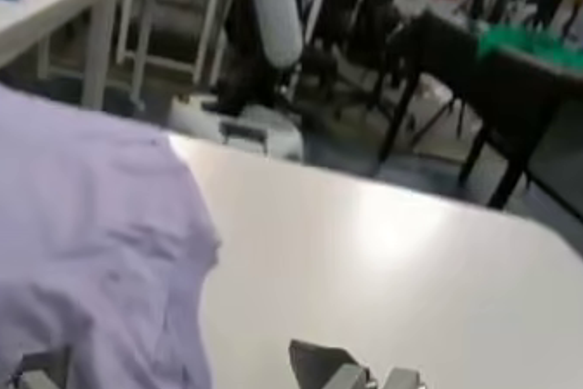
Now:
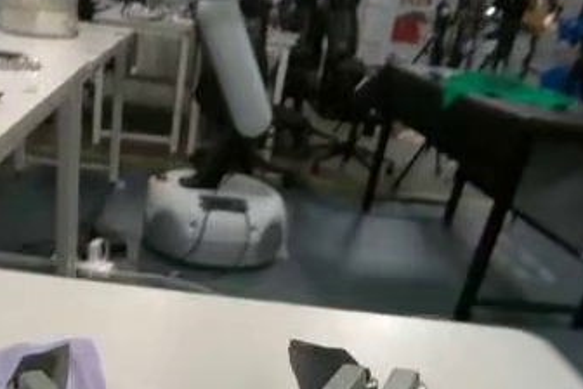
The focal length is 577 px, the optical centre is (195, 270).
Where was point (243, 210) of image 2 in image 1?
[262, 139]
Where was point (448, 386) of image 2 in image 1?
[460, 246]
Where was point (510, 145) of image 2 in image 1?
[538, 102]
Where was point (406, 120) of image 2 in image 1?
[435, 73]
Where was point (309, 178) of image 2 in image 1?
[329, 123]
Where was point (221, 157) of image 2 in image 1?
[246, 85]
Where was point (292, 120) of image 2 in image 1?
[319, 61]
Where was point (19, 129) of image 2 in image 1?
[61, 8]
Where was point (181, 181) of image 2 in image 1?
[203, 105]
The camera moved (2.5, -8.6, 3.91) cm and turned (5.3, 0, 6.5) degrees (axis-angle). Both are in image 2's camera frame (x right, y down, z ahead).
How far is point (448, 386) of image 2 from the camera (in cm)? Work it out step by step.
Match in image 1: (460, 246)
Lens distortion: small
With the camera's turn undone = (460, 246) rotated by (-5.3, 0, -6.5) degrees = (458, 269)
Parallax in y = 269 - 386 = -117 px
Pixels from centre = 269 - 270 = -1 px
Depth = (focal length * move down - pixels from centre * move ahead) / parallax = (577 * (-8.6) - (-1) * 3.91) / (-117) = (-4962.2 - (-3.91)) / (-117) = -4958.29 / (-117) = 42.4 cm
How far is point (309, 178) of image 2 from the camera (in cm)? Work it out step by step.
Match in image 1: (329, 123)
Lens distortion: small
With the camera's turn undone = (329, 123) rotated by (-5.3, 0, -6.5) degrees = (312, 165)
Parallax in y = 165 - 178 = -13 px
Pixels from centre = 165 - 270 = -105 px
Depth = (focal length * move down - pixels from centre * move ahead) / parallax = (577 * (-8.6) - (-105) * 3.91) / (-13) = (-4962.2 - (-410.55)) / (-13) = -4551.65 / (-13) = 350.1 cm
